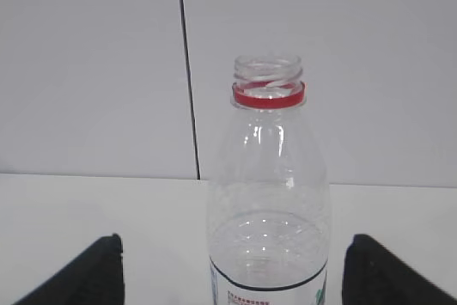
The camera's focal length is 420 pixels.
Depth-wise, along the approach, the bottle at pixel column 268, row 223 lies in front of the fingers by 62 millimeters.
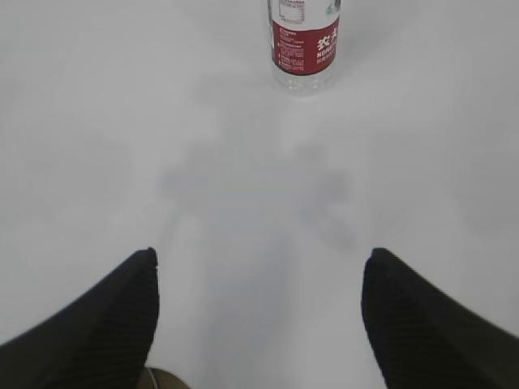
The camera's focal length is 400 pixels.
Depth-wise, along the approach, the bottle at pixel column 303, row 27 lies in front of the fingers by 251 millimeters.
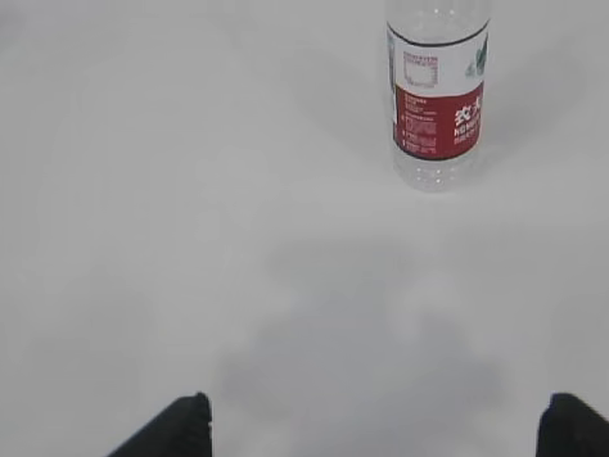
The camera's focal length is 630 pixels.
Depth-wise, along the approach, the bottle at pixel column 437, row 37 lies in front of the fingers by 290 millimeters.
